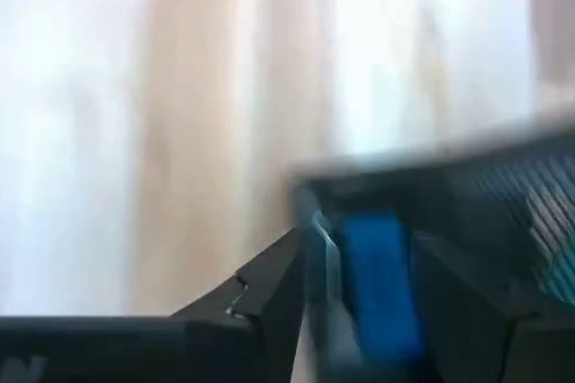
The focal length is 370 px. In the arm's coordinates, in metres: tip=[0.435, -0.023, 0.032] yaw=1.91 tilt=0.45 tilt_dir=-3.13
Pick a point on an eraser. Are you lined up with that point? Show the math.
Eraser: pixel (375, 275)
Where the gripper would land: (337, 233)
Gap right in the picture: about 0.014 m
Gap up in the picture: about -0.015 m
Picture right, in the arm's axes = (cos(yaw), sin(yaw)) = (cos(1.91), sin(1.91)) = (-0.333, 0.943)
Picture up, in the arm's axes = (-sin(yaw), cos(yaw)) = (-0.943, -0.333)
Move = gap right * picture right + gap up * picture up = 0.014 * (-0.333, 0.943) + (-0.015) * (-0.943, -0.333) = (0.009, 0.018) m
New position = tip + move = (0.435, -0.023) + (0.009, 0.018) = (0.444, -0.005) m
Distance to move = sqrt(0.009^2 + 0.018^2) = 0.02012 m
Lined up (within 0.02 m)? 0.02012 >= 0.02, so no
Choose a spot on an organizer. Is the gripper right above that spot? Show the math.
Organizer: pixel (551, 201)
Where the gripper would land: (337, 233)
Gap right in the picture: about 0.099 m
Gap up in the picture: about 0.013 m
Picture right, in the arm's axes = (cos(yaw), sin(yaw)) = (cos(1.91), sin(1.91)) = (-0.333, 0.943)
Picture up, in the arm's axes = (-sin(yaw), cos(yaw)) = (-0.943, -0.333)
Move = gap right * picture right + gap up * picture up = 0.099 * (-0.333, 0.943) + 0.013 * (-0.943, -0.333) = (-0.045, 0.089) m
New position = tip + move = (0.435, -0.023) + (-0.045, 0.089) = (0.390, 0.066) m
Distance to move = sqrt((-0.045)^2 + 0.089^2) = 0.100 m
Lined up (within 0.02 m)? 0.100 >= 0.02, so no
